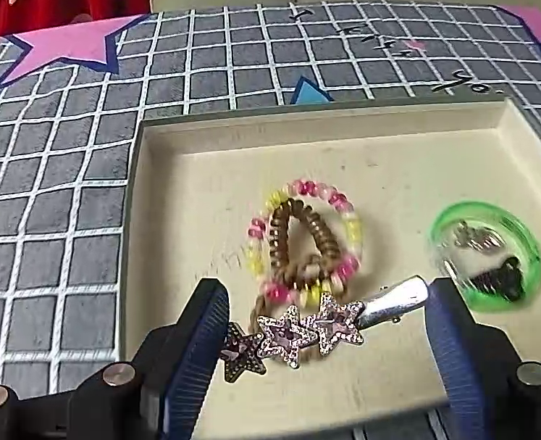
Query: How far is the spot at pixel [536, 284] from me, looking through this camera?
a) 20in b) 5in c) 9in d) 41in
Result: c
Query: How far do you reckon the spot at pixel [275, 80] is from the spot at pixel [45, 203]?
a) 9in b) 14in
Result: a
Query: Estimate how far from the lens the spot at pixel [258, 428] is.
a) 8in b) 4in
Result: a
Query: Give me the range from the camera to the spot at pixel [275, 80].
a) 15in b) 9in c) 26in d) 46in
Result: a
Query: Which sits further from the lens, the spot at pixel [45, 203] or the spot at pixel [525, 290]?
a) the spot at pixel [45, 203] b) the spot at pixel [525, 290]
Result: a
